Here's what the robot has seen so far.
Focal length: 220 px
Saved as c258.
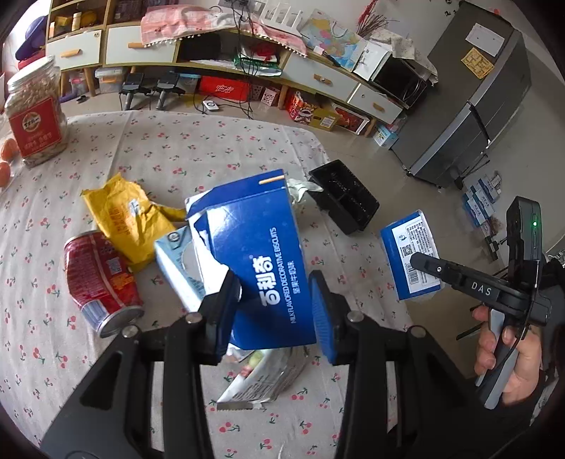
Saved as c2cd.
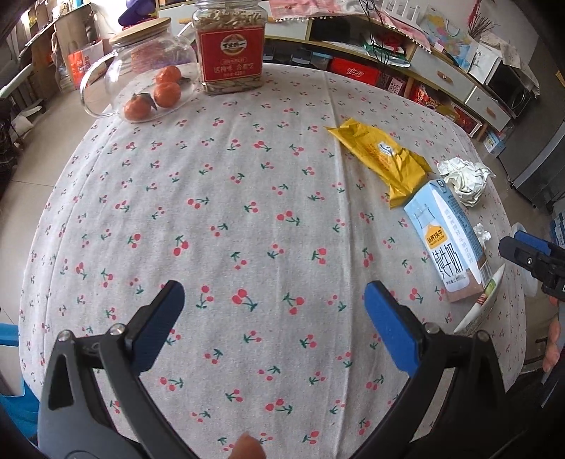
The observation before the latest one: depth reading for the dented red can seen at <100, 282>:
13.4 cm
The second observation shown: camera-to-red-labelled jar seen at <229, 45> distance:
19.7 cm
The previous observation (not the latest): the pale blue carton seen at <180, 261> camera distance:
15.9 cm
